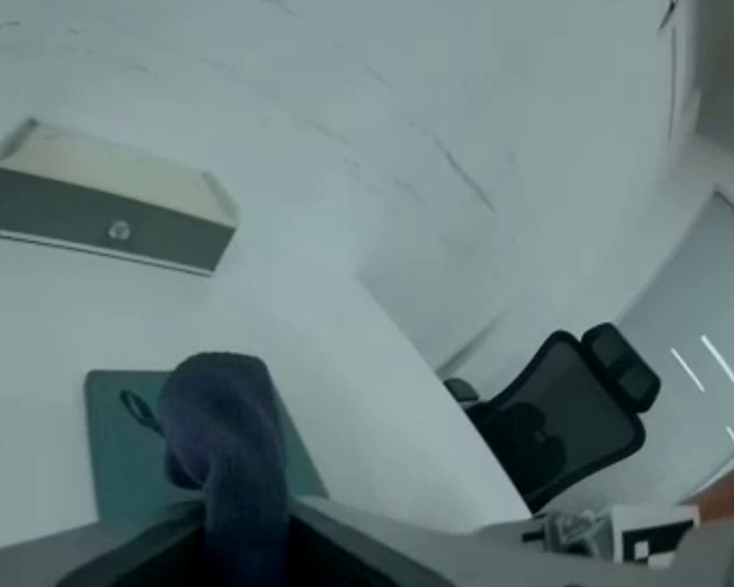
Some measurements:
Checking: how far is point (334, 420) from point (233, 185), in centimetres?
34 centimeters
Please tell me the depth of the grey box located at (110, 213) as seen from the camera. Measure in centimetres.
22 centimeters
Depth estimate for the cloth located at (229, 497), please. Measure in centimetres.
7 centimeters
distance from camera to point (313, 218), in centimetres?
55 centimeters
